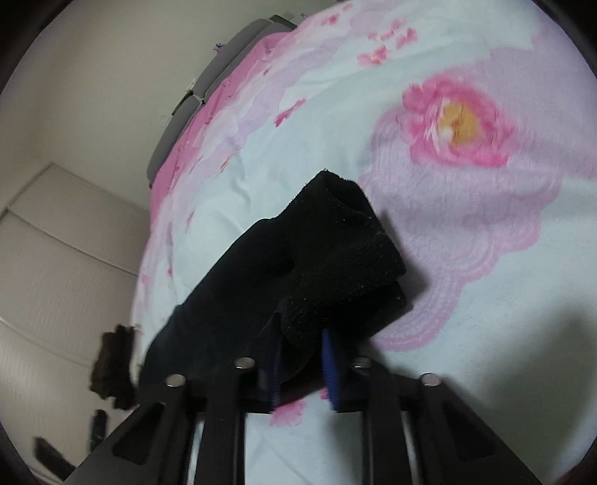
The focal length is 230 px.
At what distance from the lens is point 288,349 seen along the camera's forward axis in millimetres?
106

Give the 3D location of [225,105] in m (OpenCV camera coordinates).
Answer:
(-0.328, -0.654, 0.801)

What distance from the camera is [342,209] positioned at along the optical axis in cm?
11.2

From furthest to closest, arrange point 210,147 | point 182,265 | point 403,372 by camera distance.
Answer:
1. point 210,147
2. point 182,265
3. point 403,372

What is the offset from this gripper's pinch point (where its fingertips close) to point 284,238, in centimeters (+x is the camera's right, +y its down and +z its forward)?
(-1.1, -4.7, 0.6)

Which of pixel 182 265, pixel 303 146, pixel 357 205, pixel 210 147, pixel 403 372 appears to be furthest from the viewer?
pixel 210 147

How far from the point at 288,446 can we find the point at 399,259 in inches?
5.20

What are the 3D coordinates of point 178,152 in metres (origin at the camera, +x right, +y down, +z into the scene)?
(-0.834, -0.702, 1.280)

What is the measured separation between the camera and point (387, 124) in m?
0.140

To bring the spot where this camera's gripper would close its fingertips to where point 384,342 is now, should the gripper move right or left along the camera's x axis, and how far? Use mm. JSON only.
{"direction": "right", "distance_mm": 40}

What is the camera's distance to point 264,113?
0.341 meters

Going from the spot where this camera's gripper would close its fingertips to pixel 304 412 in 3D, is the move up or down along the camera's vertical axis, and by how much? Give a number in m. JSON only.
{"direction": "down", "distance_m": 0.059}

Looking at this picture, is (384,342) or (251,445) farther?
(251,445)

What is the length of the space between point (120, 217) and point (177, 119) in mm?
1165

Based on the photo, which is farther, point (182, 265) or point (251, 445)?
point (182, 265)

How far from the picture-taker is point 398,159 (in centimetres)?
13.0

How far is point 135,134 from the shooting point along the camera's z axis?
1.570 meters

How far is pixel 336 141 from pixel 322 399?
191 mm

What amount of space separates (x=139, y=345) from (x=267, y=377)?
31.27 inches

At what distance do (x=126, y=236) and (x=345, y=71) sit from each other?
233.4cm

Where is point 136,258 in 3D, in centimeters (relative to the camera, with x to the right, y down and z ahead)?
(-151.5, 1.5, 172.4)

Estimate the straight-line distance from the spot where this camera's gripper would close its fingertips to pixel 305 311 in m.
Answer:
0.031

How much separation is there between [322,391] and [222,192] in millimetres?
293

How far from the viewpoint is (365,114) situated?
15.8cm

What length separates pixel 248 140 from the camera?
343mm

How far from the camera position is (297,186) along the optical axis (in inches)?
7.91
